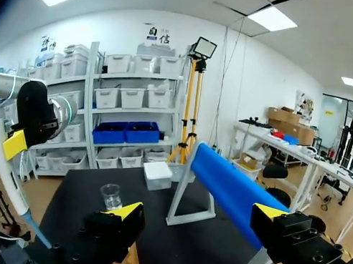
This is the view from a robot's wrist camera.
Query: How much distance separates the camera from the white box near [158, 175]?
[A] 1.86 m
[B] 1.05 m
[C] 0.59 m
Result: C
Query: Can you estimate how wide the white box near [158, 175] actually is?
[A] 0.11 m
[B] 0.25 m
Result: A
